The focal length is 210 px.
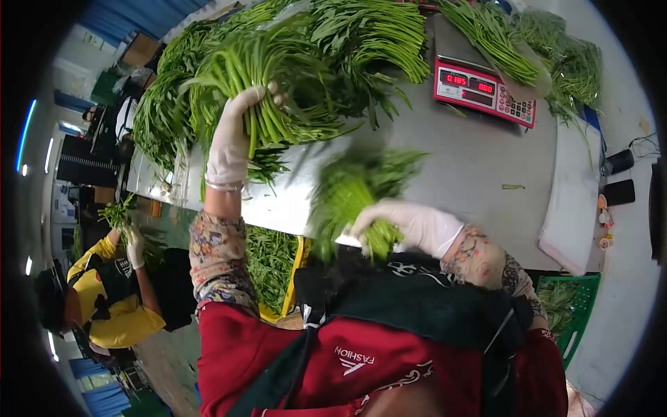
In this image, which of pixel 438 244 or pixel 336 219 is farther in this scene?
pixel 336 219

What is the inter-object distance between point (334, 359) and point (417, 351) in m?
0.08

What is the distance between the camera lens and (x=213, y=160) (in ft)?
0.77

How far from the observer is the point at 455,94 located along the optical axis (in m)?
0.41

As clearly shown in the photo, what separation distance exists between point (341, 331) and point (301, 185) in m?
0.39

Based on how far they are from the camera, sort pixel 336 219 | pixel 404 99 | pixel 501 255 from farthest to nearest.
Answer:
pixel 404 99 → pixel 336 219 → pixel 501 255

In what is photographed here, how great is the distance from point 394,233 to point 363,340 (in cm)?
15.2

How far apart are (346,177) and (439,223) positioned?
166 millimetres

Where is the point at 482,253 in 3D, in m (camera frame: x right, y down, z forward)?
(0.190, 0.056, 0.234)

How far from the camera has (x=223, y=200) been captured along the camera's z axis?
10.37 inches

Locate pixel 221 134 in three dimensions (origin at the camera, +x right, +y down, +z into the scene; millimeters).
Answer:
(-145, -95, 220)

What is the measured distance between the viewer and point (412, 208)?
26.4 cm

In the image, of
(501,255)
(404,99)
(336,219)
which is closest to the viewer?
(501,255)

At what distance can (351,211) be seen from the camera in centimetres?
31.5

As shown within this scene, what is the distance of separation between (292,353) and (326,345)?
0.04 metres

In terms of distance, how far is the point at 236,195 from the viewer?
27.4 centimetres

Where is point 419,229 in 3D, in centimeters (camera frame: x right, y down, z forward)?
(10.2, 2.4, 26.2)

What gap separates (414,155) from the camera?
45.6 centimetres

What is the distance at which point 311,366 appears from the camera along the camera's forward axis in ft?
0.52

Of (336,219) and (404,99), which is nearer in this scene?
(336,219)

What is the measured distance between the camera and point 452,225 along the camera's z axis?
0.24m

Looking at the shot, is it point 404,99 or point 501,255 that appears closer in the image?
point 501,255

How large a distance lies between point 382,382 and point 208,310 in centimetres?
22.4
